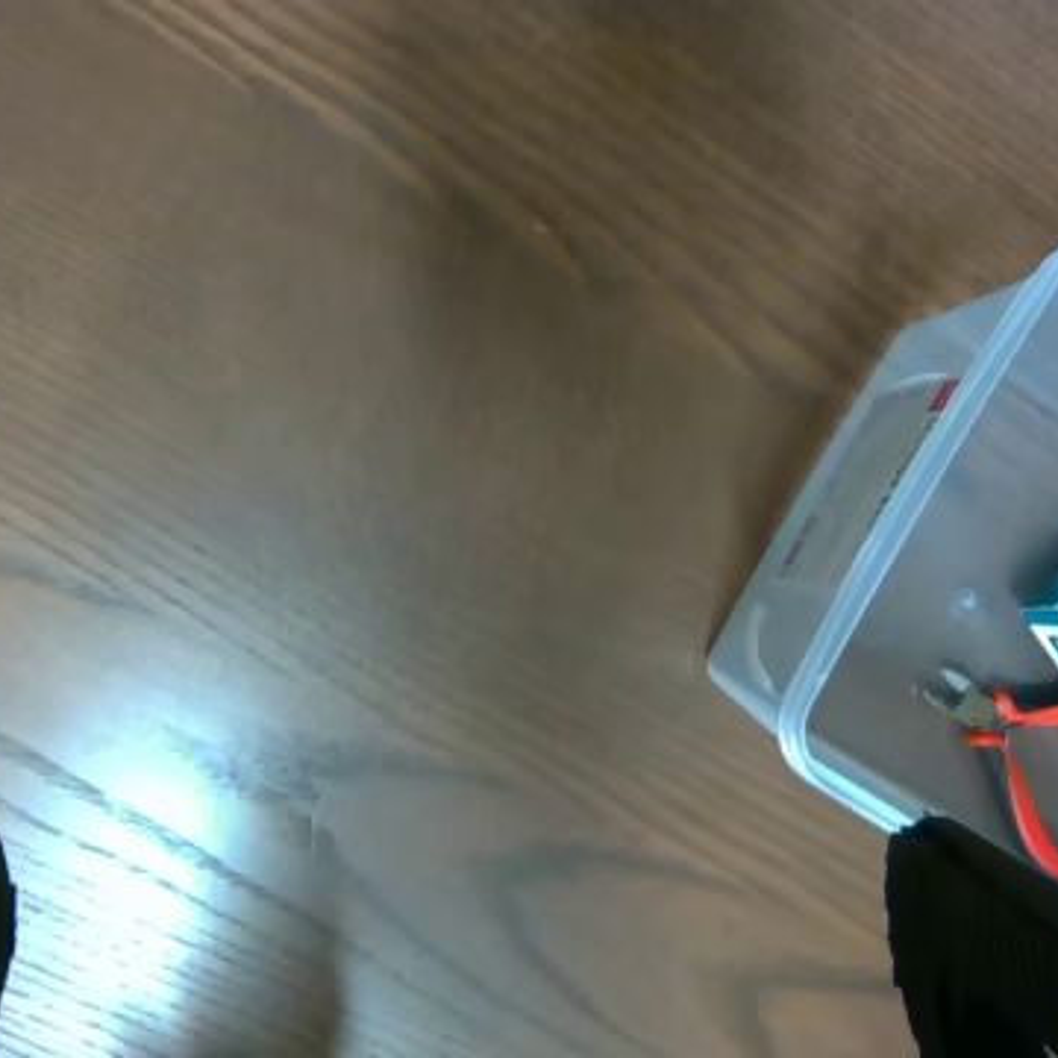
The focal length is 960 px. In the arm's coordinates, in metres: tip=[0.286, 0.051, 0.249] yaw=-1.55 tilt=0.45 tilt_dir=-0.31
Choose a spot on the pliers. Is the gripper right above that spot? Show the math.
Pliers: at (983, 706)
Spot straight below the gripper: (368, 598)
Error right in the image ≈ 0.248 m
Error up in the image ≈ -0.044 m
Image right, in the arm's axes = (cos(yaw), sin(yaw)) = (cos(-1.55), sin(-1.55)) = (0.021, -1.000)
Image up, in the arm's axes = (-sin(yaw), cos(yaw)) = (1.000, 0.021)
Move = error right × image right + error up × image up = 0.248 × (0.021, -1.000) + (-0.044) × (1.000, 0.021) = (-0.039, -0.249) m
Target = tip + move = (0.286, 0.051) + (-0.039, -0.249) = (0.247, -0.198) m
Length of the move = √((-0.039)² + (-0.249)²) = 0.252 m
Lined up (within 0.02 m)? 0.252 ≥ 0.02, so no
